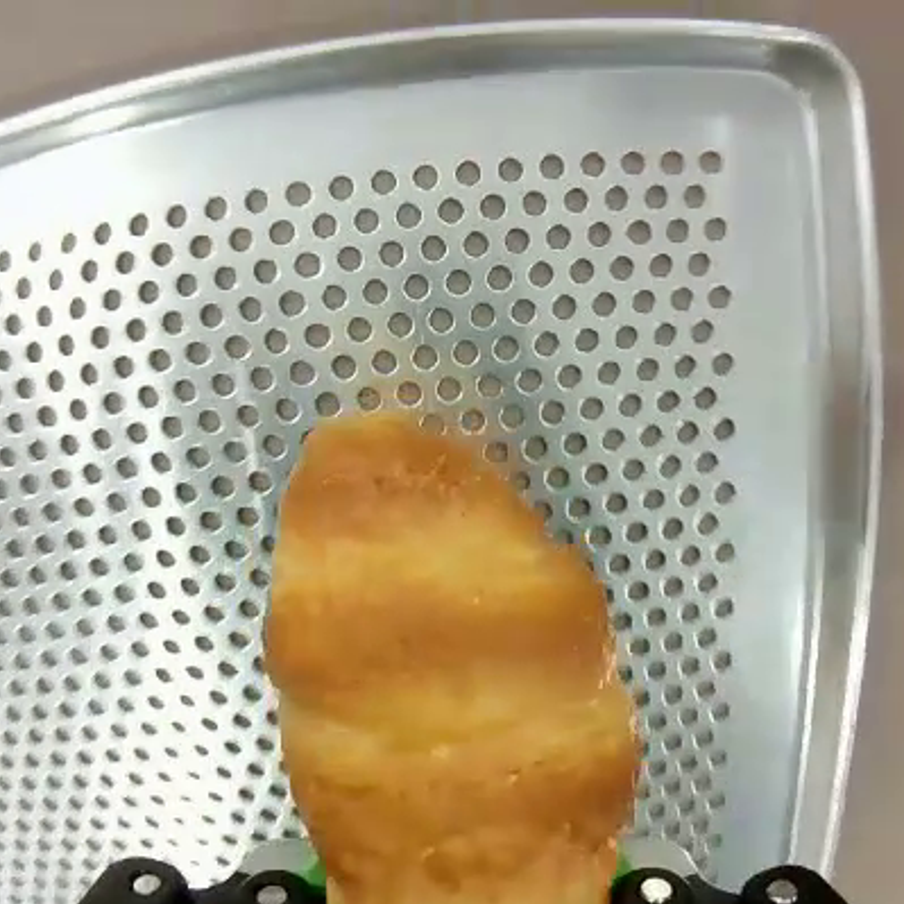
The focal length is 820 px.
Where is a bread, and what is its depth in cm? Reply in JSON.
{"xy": [458, 712], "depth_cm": 9.1}
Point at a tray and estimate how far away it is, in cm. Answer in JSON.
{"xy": [50, 350], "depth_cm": 15.1}
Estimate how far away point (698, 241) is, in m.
0.152
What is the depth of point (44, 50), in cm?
13.0
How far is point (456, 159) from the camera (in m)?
0.144
